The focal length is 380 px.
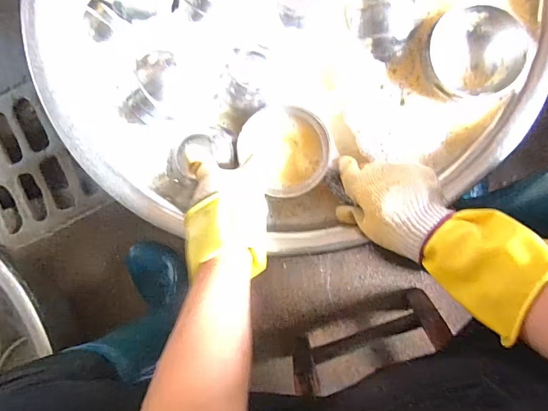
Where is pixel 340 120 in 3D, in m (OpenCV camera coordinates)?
(0.099, -0.126, 0.550)

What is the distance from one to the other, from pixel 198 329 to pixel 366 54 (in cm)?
42.3

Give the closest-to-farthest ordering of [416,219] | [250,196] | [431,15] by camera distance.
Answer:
[416,219] < [250,196] < [431,15]

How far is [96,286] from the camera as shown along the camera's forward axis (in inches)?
27.57

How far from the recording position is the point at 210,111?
1.840 ft

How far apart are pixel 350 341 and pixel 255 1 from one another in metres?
0.538

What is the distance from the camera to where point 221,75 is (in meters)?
0.546

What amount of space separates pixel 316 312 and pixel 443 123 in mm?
385

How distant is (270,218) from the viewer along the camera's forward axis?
55.9 centimetres

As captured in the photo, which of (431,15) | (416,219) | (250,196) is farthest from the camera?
(431,15)

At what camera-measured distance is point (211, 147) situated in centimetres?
53.7

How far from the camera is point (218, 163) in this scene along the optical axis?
52.3 centimetres

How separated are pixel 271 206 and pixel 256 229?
0.406ft

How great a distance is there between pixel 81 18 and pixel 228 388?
1.774 feet

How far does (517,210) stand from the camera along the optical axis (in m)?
0.471

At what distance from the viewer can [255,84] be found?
1.785 ft

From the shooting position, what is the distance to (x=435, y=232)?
0.392 metres

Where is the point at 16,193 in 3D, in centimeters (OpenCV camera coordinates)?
(-51.2, -2.8, 75.9)

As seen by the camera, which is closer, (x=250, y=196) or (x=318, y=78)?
(x=250, y=196)

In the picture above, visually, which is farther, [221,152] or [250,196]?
[221,152]

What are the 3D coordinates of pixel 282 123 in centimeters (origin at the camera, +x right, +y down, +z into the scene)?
(1.3, -12.1, 54.7)

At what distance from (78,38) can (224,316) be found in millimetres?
463

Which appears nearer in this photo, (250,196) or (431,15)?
(250,196)
